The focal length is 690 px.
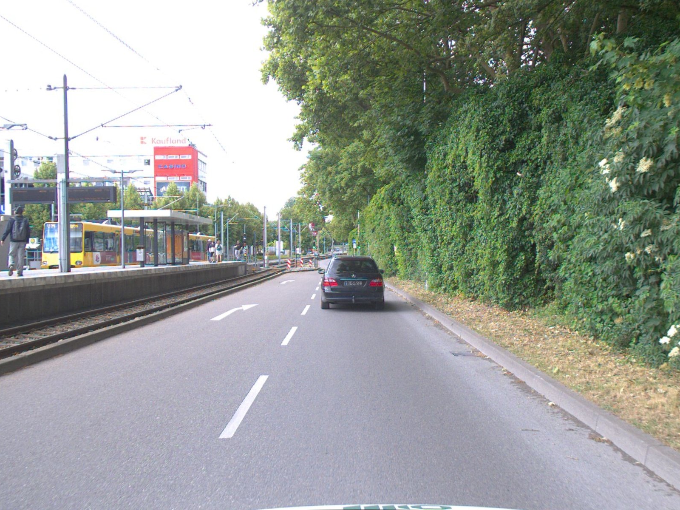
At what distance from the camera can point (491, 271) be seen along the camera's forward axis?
50.3 ft

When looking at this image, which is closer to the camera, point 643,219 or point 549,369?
point 643,219

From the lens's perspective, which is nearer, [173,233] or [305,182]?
[173,233]

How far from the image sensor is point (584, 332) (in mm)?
10952

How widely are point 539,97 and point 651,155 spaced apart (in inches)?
246

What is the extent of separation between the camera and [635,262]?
7875 mm

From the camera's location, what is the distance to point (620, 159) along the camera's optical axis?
25.5ft

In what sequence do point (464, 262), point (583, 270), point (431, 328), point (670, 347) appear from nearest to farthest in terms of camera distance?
point (670, 347), point (583, 270), point (431, 328), point (464, 262)

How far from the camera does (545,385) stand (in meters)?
7.76

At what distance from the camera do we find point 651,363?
8.33m

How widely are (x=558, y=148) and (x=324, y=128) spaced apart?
21.6 meters

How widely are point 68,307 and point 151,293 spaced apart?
29.0 feet

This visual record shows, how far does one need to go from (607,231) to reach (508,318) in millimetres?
5762

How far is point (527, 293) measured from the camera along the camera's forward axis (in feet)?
48.5

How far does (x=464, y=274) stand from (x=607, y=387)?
1090cm

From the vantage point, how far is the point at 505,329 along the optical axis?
12308 mm

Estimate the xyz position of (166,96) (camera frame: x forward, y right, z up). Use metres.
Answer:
(24.56, -6.17, 5.38)

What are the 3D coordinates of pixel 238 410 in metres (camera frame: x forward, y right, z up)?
(6.75, -0.99, -1.45)

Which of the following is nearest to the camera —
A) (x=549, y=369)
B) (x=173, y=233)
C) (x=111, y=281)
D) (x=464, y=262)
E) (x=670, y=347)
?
(x=670, y=347)

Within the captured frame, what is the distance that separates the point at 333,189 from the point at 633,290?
1948 inches

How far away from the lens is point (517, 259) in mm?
14824

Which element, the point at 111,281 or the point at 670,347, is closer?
the point at 670,347

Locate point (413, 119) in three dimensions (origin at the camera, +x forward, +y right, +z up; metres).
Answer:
(20.58, 2.21, 3.89)
